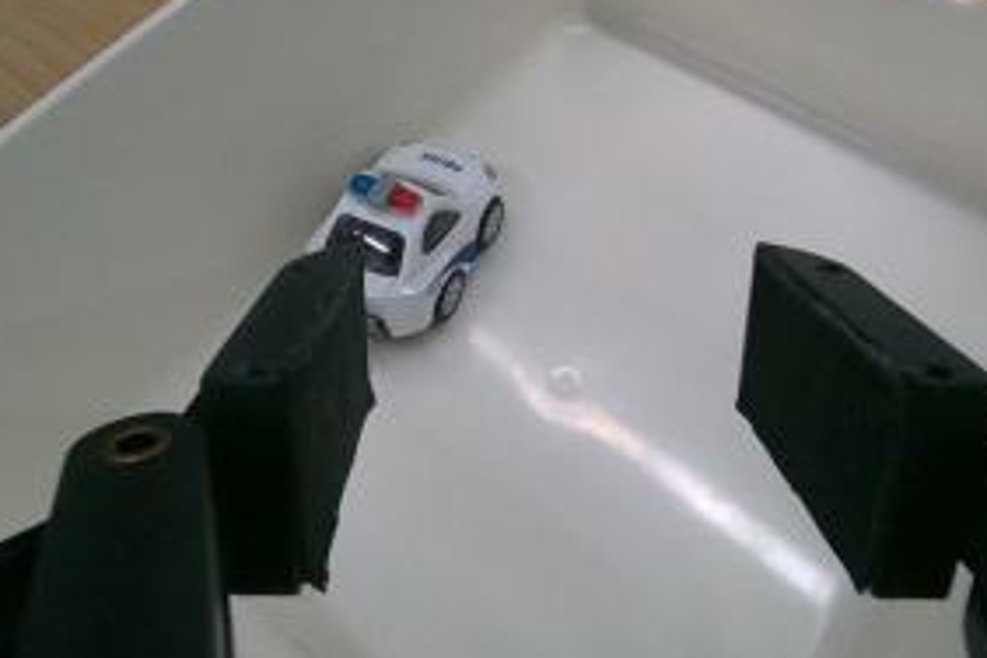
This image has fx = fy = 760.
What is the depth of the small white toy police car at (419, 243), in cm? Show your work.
Real span ≈ 4.2 cm
Endpoints: (343, 192), (468, 276)
Span in the image = √((468 − 343)² + (276 − 192)²) = 151 px
Depth = focal length × real span ÷ span in the image = 760 × 4.2 ÷ 151 = 21.1 cm
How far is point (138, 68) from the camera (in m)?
0.171
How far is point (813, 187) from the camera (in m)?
0.233
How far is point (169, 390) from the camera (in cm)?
22.1
